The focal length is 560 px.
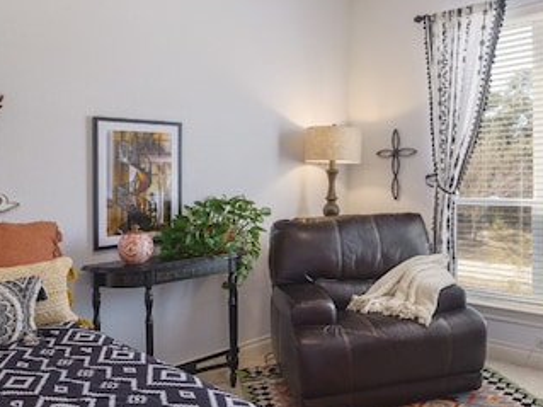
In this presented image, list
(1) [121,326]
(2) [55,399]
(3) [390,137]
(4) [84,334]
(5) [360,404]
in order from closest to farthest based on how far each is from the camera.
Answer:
(2) [55,399] → (4) [84,334] → (5) [360,404] → (1) [121,326] → (3) [390,137]

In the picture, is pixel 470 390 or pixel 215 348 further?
pixel 215 348

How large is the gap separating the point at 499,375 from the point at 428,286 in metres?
0.81

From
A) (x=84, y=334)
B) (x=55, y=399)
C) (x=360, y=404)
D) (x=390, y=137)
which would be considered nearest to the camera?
(x=55, y=399)

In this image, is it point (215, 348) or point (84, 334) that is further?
point (215, 348)

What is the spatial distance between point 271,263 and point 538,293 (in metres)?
1.85

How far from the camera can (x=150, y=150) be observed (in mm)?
3634

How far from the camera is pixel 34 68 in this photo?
321cm

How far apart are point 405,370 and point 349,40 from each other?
3.01 metres

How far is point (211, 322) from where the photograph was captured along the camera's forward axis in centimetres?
394

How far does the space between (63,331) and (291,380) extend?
121cm

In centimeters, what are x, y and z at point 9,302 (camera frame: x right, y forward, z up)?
(-103, 237, -41)

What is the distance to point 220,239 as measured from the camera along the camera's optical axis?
11.5ft

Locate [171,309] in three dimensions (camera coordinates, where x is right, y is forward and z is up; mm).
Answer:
(-643, 3737, -699)

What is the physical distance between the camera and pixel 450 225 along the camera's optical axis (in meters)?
4.07

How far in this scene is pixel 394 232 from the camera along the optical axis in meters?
3.89

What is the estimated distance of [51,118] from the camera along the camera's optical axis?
3258 millimetres

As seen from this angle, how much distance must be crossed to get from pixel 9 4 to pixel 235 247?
1732 mm

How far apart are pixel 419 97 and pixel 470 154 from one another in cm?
65

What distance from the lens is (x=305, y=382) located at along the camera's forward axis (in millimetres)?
2851

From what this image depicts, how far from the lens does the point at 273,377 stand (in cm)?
362

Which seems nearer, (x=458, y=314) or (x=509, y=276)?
(x=458, y=314)

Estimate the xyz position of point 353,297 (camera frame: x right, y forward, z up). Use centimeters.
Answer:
(53, 352, -60)
